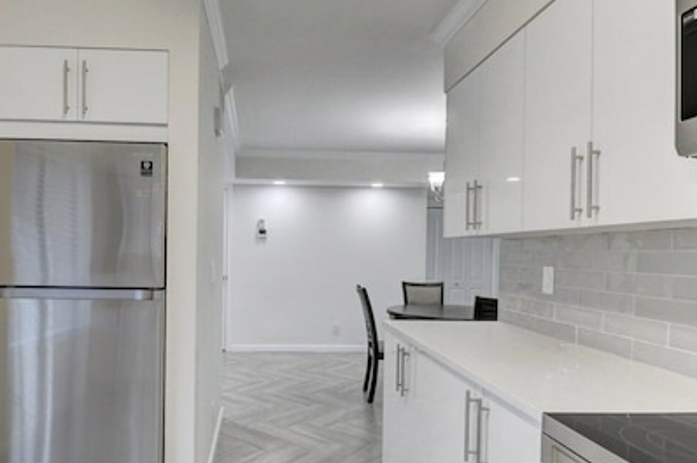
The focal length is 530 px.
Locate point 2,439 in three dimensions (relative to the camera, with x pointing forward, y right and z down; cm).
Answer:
(202, -143, 86)

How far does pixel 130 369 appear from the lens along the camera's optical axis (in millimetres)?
2084

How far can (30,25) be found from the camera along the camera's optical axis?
2.15 metres

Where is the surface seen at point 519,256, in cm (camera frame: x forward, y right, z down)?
(275, 82, 13)

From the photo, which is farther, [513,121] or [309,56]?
[309,56]

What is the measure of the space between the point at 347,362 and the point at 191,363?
13.7 feet

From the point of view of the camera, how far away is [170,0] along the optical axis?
2.26 meters

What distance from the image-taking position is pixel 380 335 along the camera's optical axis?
668 cm

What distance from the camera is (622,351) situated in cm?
199

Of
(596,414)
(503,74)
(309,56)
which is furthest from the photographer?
(309,56)

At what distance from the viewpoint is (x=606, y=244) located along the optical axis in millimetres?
2103

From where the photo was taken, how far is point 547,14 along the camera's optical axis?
1994mm

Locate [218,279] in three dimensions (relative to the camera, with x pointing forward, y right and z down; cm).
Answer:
(340, -86, 32)

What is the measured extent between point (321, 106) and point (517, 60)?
2407 millimetres

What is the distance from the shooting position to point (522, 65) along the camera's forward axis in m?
2.14

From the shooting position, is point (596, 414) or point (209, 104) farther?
point (209, 104)

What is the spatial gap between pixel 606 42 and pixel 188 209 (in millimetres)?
1587

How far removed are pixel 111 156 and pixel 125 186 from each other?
132mm

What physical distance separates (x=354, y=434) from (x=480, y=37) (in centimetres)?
262

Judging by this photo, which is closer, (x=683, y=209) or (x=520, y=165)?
(x=683, y=209)

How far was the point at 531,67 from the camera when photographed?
208cm

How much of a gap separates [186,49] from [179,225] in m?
0.74

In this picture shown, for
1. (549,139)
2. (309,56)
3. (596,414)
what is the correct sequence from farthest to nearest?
(309,56) > (549,139) > (596,414)
